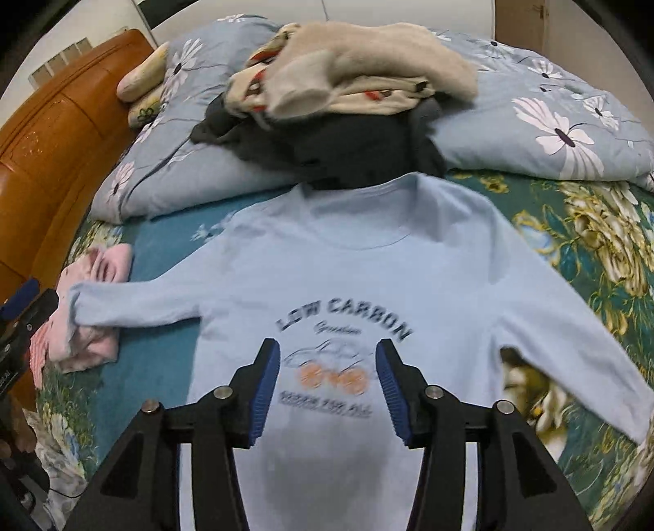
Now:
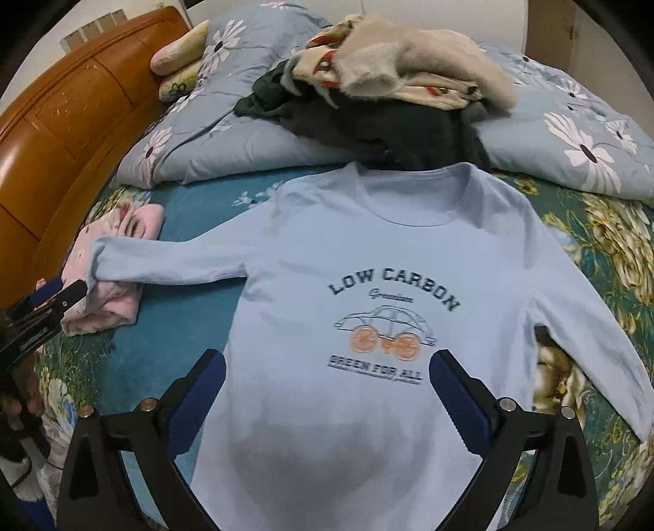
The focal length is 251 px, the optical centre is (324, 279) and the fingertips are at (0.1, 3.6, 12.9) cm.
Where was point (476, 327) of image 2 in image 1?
[431, 355]
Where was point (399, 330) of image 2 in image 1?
[346, 364]
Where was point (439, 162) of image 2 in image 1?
[386, 174]
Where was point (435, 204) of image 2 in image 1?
[385, 221]
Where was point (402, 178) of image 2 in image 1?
[347, 197]
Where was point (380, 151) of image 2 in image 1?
[323, 170]
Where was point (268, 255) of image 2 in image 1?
[221, 293]
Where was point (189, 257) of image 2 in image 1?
[153, 299]
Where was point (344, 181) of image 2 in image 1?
[291, 206]
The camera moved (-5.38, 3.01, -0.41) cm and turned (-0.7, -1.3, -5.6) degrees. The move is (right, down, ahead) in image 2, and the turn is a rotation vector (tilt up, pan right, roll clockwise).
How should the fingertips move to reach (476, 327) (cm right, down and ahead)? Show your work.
Same point in image 1: (431, 355)
Lens distortion: too large to triangulate
Estimated depth ≈ 21.1 cm
Right of the camera ≈ 14.9 cm
Down from the camera ≈ 4.8 cm
From the fingertips = (right, down, depth) - fingertips = (14.9, 4.8, 21.1) - (0.1, 3.6, 12.9) = (14.8, 1.2, 8.2) cm
Between the fingers? no
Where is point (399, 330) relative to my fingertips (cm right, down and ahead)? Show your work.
Same point in image 1: (346, 364)
Lens distortion: small
With the camera's turn undone = (346, 364) rotated by (0.7, 1.3, 5.6) degrees = (343, 363)
Parallax in x = 343 - 399 = -56 px
Pixels from centre = 343 - 324 = 19 px
Depth = (focal length × move right - pixels from centre × move ahead) / parallax = (251 × (-5.38) - 19 × (-0.41)) / (-56) = (-1350.38 - (-7.79)) / (-56) = -1342.59 / (-56) = 24.0 cm
Right of the camera ≈ 7.5 cm
Down from the camera ≈ 5.1 cm
From the fingertips = (right, down, depth) - fingertips = (7.5, 5.1, 24.0) - (0.1, 3.6, 12.9) = (7.4, 1.5, 11.1) cm
Between the fingers? no
